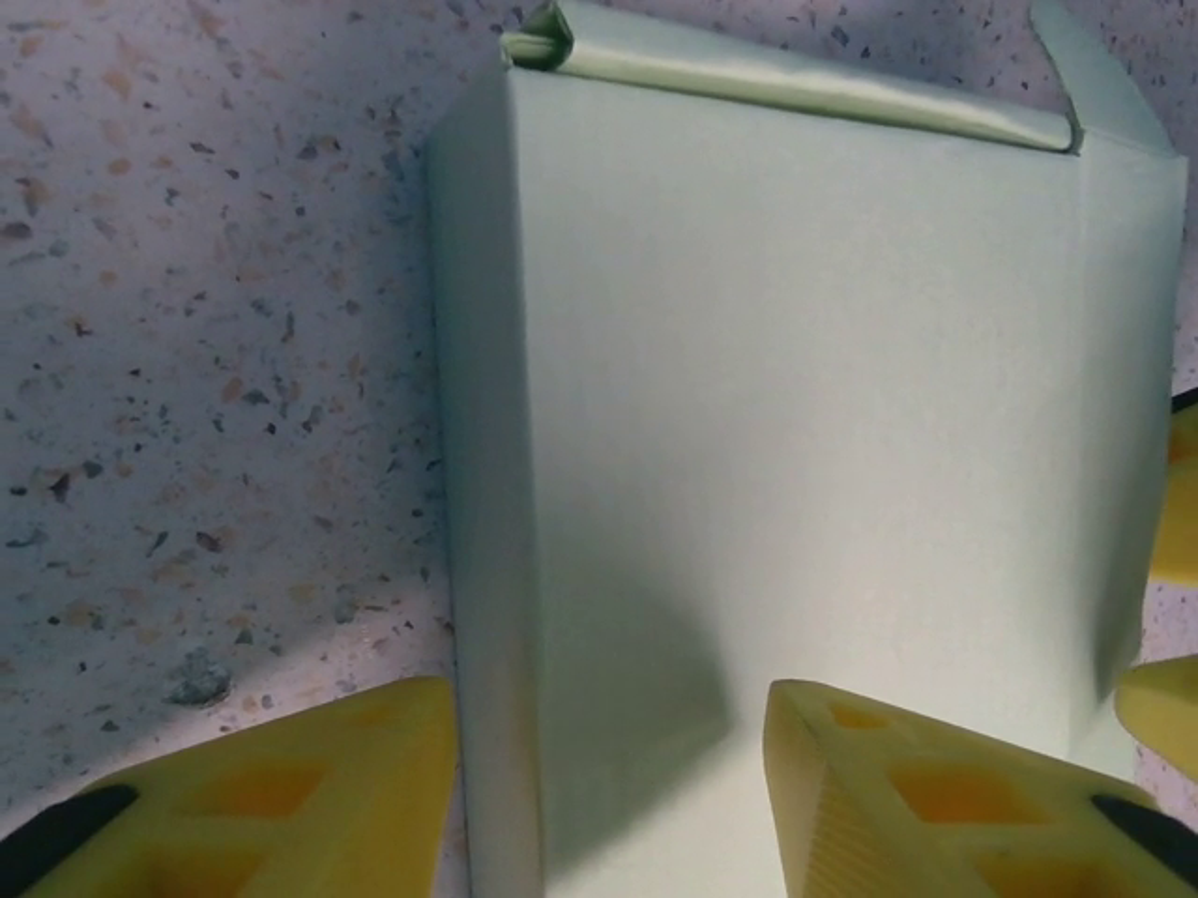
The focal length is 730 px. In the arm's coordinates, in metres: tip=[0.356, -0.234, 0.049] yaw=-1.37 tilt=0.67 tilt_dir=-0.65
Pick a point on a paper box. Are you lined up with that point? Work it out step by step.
Paper box: at (805, 337)
Going straight down, the gripper lands at: (608, 715)
Gap right in the picture ≈ 0.029 m
Gap up in the picture ≈ 0.049 m
Picture right, in the arm's axes = (cos(yaw), sin(yaw)) = (cos(-1.37), sin(-1.37)) = (0.199, -0.980)
Picture up, in the arm's axes = (-sin(yaw), cos(yaw)) = (0.980, 0.199)
Move = gap right · picture right + gap up · picture up = 0.029 · (0.199, -0.980) + 0.049 · (0.980, 0.199) = (0.054, -0.019) m
Target = tip + move = (0.356, -0.234) + (0.054, -0.019) = (0.410, -0.253) m
Length of the move = √(0.054² + (-0.019)²) = 0.057 m
Lined up (within 0.02 m)? 0.057 ≥ 0.02, so no
